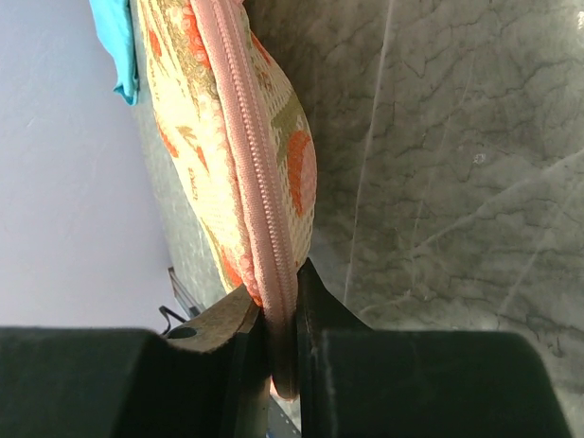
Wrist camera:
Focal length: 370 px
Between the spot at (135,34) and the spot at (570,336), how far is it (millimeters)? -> About 561 mm apart.
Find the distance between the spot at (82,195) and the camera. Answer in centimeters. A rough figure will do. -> The depth is 72 cm.
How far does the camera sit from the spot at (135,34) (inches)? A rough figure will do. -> Depth: 20 in.
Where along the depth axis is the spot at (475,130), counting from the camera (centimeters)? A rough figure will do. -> It's roughly 11 cm from the lens.
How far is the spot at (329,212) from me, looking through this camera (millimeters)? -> Looks like 194 mm.
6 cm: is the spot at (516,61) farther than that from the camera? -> yes
